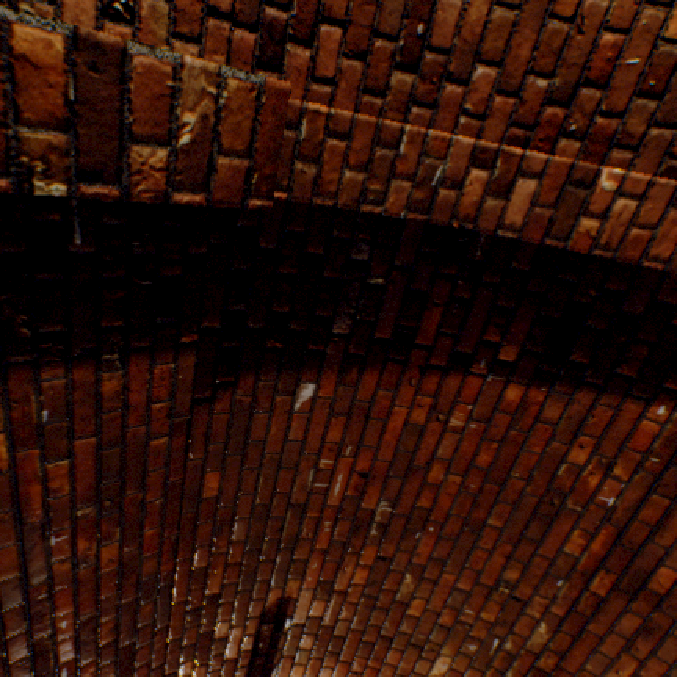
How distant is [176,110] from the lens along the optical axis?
1.30 metres

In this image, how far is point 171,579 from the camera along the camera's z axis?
85.8 inches

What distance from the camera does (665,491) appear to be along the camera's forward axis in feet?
7.54

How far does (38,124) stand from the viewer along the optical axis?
1094 mm

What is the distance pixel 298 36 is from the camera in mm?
1671

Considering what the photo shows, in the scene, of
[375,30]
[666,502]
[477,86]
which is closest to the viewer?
[375,30]

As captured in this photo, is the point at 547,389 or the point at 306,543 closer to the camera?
the point at 547,389

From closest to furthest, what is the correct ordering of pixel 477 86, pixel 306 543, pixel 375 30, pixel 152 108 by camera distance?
pixel 152 108
pixel 375 30
pixel 477 86
pixel 306 543

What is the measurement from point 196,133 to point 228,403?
109cm

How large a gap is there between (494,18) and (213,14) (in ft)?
3.10

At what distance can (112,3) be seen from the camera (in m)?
1.24

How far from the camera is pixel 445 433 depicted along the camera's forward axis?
2.42 metres

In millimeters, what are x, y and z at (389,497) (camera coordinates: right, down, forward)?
(253, 837, 2550)

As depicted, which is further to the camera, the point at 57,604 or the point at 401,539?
the point at 401,539

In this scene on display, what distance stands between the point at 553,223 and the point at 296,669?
297 cm

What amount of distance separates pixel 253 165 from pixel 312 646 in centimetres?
283

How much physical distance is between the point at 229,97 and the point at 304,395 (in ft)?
4.02

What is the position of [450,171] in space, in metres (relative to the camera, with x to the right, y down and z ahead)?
(0.35, -0.53, 1.77)

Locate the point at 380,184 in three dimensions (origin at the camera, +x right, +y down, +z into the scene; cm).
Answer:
(12, -48, 173)

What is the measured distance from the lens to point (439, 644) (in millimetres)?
2892

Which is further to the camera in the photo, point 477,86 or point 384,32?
point 477,86

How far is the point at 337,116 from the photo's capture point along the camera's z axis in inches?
62.8

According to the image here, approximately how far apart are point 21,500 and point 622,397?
94.0 inches
